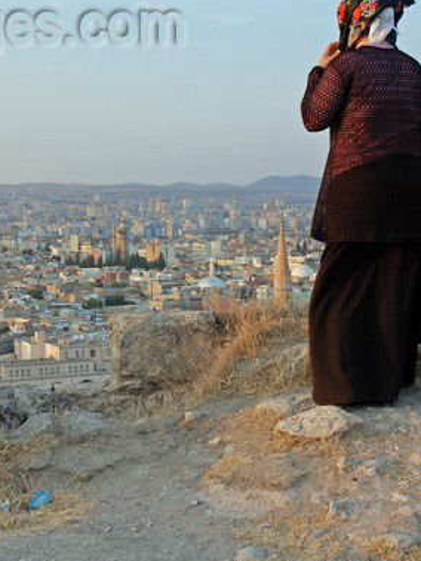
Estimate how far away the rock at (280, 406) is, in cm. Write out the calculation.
Edges: (256, 412), (311, 396)
Actual span ≈ 29.9 cm
Span in the image = √((311 - 256)² + (412 - 396)²) = 57 px
Focal length ≈ 810 px
Depth = focal length × actual span / span in the image = 810 × 29.9 / 57 = 424.9 cm
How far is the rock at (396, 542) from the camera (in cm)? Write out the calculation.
Edges: (381, 538), (416, 542)
Actual span ≈ 12.0 cm
Span in the image = √((416 - 381)² + (542 - 538)²) = 35 px
Depth = focal length × actual span / span in the image = 810 × 12.0 / 35 = 277.7 cm
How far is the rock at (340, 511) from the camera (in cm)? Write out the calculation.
Edges: (327, 510), (356, 510)
Actual span ≈ 10.8 cm
Span in the image = 356 - 327 = 29 px
Depth = focal length × actual span / span in the image = 810 × 10.8 / 29 = 301.7 cm
